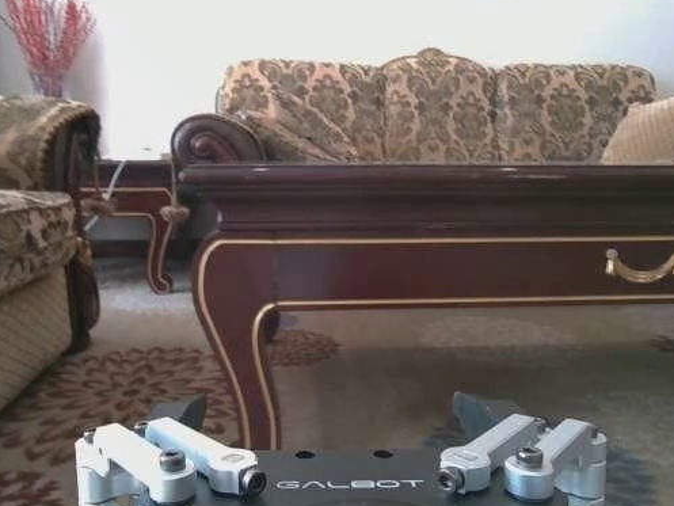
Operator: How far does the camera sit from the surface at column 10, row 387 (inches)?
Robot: approximately 39.0 inches
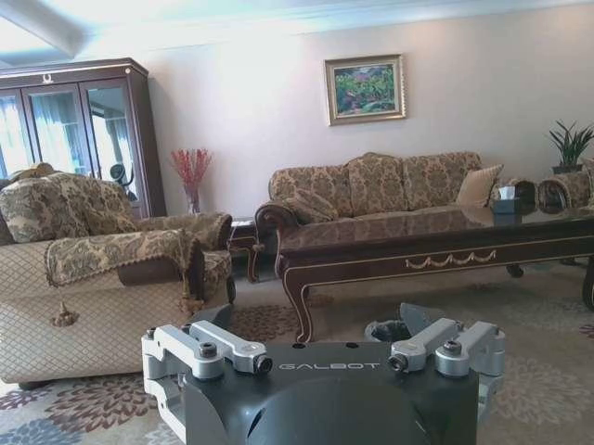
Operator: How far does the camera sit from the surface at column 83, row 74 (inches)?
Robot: approximately 126.3 inches
